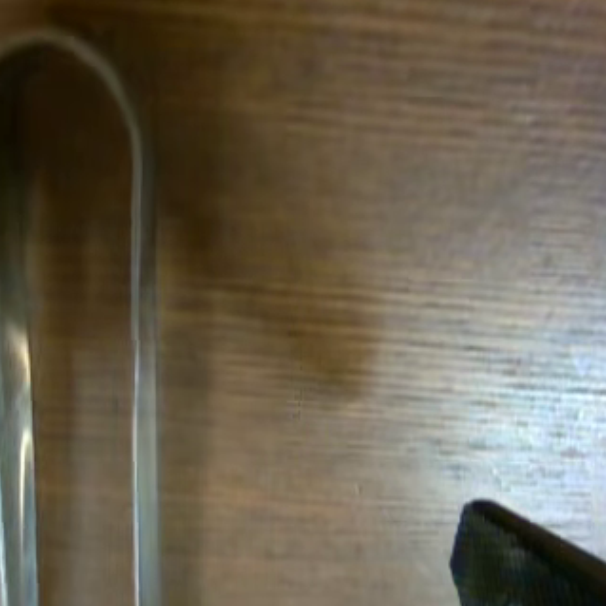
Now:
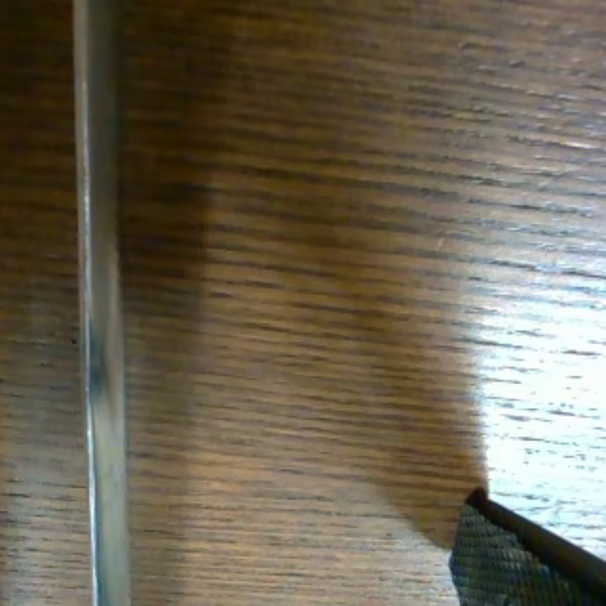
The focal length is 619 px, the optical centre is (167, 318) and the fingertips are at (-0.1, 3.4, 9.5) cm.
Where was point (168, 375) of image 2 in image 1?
[184, 428]
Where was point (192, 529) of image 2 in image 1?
[205, 547]
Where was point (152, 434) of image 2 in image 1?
[175, 473]
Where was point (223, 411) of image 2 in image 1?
[227, 455]
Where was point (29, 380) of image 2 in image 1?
[86, 433]
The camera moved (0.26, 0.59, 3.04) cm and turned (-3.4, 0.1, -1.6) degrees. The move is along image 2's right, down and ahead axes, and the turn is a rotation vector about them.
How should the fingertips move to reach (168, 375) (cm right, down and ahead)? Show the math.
Same point in image 1: (184, 428)
Lens distortion: small
Without the rotation = (184, 428) rotated by (3.4, -0.1, 1.6) degrees = (180, 391)
Shift in y = 391 − 375 = 16 px
Pixels from centre = 391 − 318 = 73 px
Depth = (focal length × move down − pixels from centre × move ahead) / shift = (619 × 0.59 − 73 × 3.04) / 16 = (365.21 − 221.92) / 16 = 143.29 / 16 = 9.0 cm
Right of the camera = (x − centre x) × depth / focal length = (168 − 167) × 9.0 / 619 = 0.0 cm
Down from the camera = (y − centre y) × depth / focal length = (375 − 318) × 9.0 / 619 = 0.8 cm
Offset = (right, down, depth) − fingertips = (0.0, 0.8, 9.0) − (-0.1, 3.4, 9.5) = (0.1, -2.6, -0.5) cm
Between the fingers? no
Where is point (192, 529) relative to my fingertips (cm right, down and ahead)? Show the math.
Same point in image 1: (205, 547)
Lens distortion: small
Without the rotation = (205, 547) rotated by (3.4, -0.1, 1.6) degrees = (197, 507)
Shift in y = 507 − 529 = -22 px
Pixels from centre = 507 − 318 = 189 px
Depth = (focal length × move down − pixels from centre × move ahead) / shift = (619 × 0.59 − 189 × 3.04) / (-22) = (365.21 − 574.56) / (-22) = -209.35 / (-22) = 9.5 cm
Right of the camera = (x − centre x) × depth / focal length = (192 − 167) × 9.5 / 619 = 0.4 cm
Down from the camera = (y − centre y) × depth / focal length = (529 − 318) × 9.5 / 619 = 3.2 cm
Offset = (right, down, depth) − fingertips = (0.4, 3.2, 9.5) − (-0.1, 3.4, 9.5) = (0.5, -0.2, 0.0) cm
Between the fingers? yes
